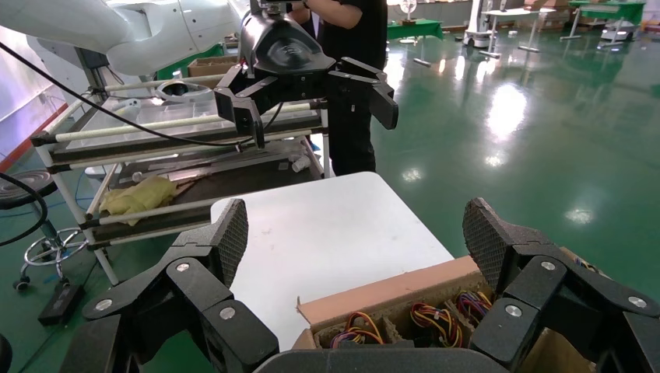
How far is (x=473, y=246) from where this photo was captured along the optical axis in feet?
0.456

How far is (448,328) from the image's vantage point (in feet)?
1.279

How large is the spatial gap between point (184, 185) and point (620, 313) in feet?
5.361

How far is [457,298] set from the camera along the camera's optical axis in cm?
44.0

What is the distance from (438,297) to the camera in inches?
17.12

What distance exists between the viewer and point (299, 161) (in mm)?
1581

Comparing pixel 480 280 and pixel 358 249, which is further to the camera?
pixel 358 249

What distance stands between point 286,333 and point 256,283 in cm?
14.2

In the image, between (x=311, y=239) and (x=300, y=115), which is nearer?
(x=311, y=239)

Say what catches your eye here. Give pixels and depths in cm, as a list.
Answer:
- white table (327,233): 84.4 cm

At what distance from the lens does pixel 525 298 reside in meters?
0.085

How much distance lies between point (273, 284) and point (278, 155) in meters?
1.058

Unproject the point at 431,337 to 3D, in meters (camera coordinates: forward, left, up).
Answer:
(0.413, -0.121, -0.181)

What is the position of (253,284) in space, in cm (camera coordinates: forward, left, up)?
(71.9, 16.7, -19.9)

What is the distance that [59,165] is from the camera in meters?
1.127

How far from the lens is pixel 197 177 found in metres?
1.573

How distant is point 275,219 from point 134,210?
82.7 cm

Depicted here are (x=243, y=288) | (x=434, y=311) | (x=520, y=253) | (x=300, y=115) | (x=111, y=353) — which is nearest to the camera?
(x=111, y=353)
